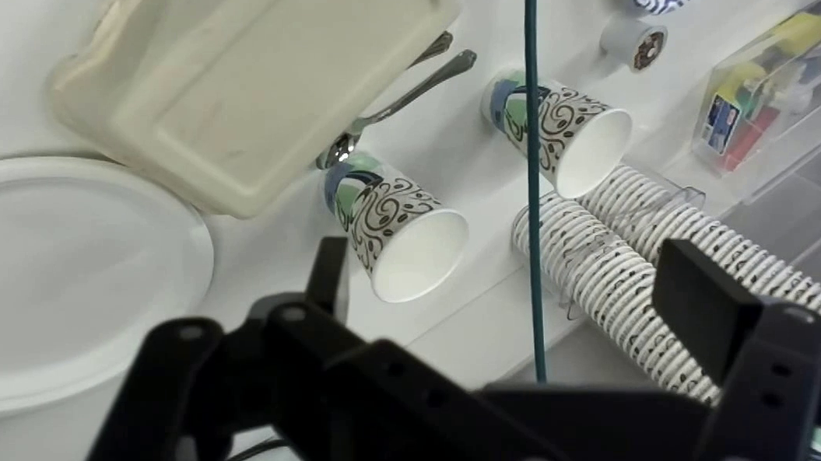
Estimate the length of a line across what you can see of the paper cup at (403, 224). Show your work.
Actual span ≈ 12.0 cm
Edges: (366, 154), (436, 287)
Span in the image = √((436 − 366)² + (287 − 154)²) = 150 px
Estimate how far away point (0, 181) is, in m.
0.326
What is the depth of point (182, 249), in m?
0.419
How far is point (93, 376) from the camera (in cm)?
44.6
